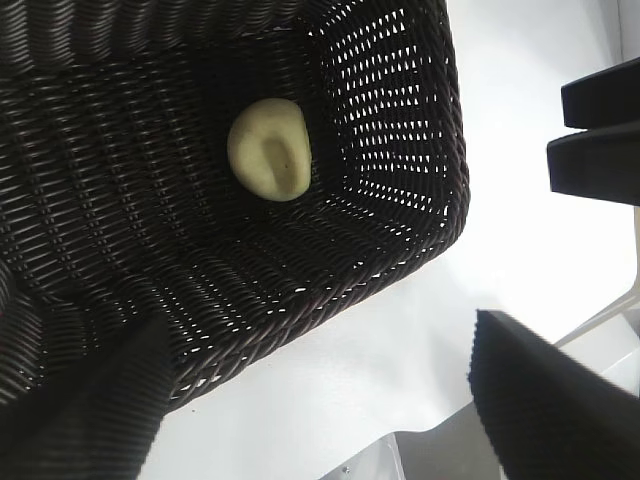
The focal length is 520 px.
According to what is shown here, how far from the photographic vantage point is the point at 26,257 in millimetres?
275

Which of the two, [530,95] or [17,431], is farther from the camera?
[530,95]

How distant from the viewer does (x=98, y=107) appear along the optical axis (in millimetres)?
281

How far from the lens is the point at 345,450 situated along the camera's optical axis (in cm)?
42.6

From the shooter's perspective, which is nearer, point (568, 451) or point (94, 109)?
point (568, 451)

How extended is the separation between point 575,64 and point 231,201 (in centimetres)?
42.4

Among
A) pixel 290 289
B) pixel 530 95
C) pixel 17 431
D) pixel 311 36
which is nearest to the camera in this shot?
pixel 17 431

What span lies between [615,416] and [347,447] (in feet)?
1.271

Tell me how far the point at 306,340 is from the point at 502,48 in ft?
1.076

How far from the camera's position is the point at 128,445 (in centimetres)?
9.3

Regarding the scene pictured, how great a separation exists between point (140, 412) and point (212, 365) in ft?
0.424

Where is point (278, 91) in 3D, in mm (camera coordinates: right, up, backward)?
(-26, 88, -333)

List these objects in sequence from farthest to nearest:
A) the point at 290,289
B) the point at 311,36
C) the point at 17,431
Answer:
1. the point at 311,36
2. the point at 290,289
3. the point at 17,431

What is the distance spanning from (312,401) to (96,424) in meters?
0.345

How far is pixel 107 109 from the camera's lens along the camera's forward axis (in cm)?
28.4

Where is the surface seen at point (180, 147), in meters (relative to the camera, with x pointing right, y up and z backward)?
(-0.083, 0.047, -0.306)

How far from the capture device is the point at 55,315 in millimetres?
279

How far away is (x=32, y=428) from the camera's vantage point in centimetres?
6.9

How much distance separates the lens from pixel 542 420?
0.090 m

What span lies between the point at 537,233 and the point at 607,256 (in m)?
0.159

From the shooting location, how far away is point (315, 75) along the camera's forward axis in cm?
34.5

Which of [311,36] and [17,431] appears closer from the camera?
[17,431]

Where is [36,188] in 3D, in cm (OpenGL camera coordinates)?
(-15.1, 1.9, -27.4)
